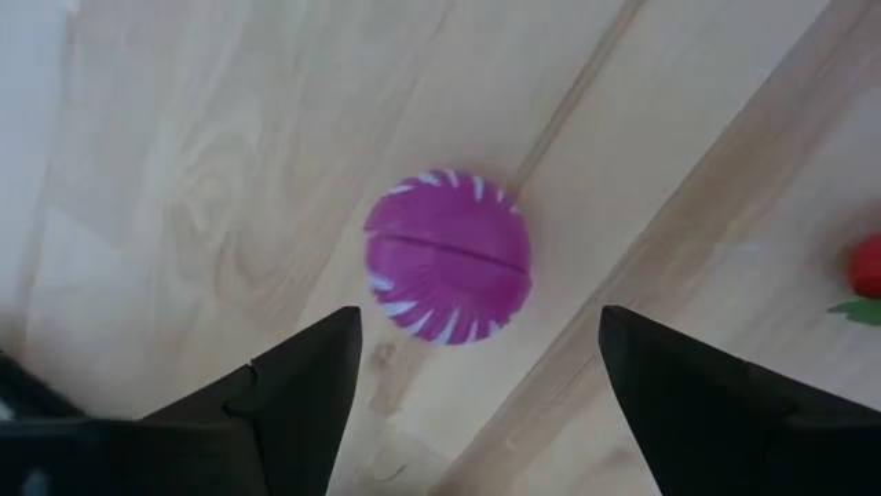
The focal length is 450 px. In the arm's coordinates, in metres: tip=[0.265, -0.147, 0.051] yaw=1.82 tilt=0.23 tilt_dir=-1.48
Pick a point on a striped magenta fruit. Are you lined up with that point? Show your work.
Striped magenta fruit: pixel (448, 258)
Spot straight below the gripper: (496, 294)
Offset right in the image ~ -0.014 m
Offset up in the image ~ 0.011 m
Image right, in the arm's axes = (cos(yaw), sin(yaw)) = (cos(1.82), sin(1.82)) = (-0.247, 0.969)
Image up, in the arm's axes = (-sin(yaw), cos(yaw)) = (-0.969, -0.247)
Move = offset right * image right + offset up * image up = -0.014 * (-0.247, 0.969) + 0.011 * (-0.969, -0.247) = (-0.007, -0.016) m
Goal = tip + move = (0.265, -0.147) + (-0.007, -0.016) = (0.258, -0.163) m
Distance to move = sqrt((-0.007)**2 + (-0.016)**2) = 0.017 m
Lined up (within 0.02 m)? 0.017 < 0.02, so yes
